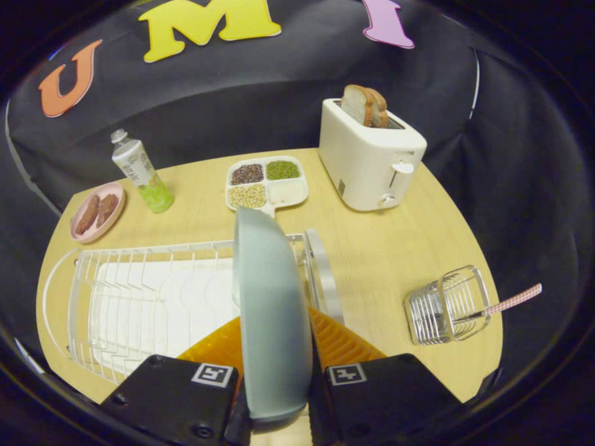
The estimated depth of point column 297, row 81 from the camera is 17.0 inches.
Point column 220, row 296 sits 11.5 inches from the camera.
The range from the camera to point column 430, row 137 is 24.8 inches.
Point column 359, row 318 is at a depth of 11.2 inches.
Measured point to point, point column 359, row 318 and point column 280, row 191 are 12.5 inches apart.
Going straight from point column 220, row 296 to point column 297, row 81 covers 23.2 inches.
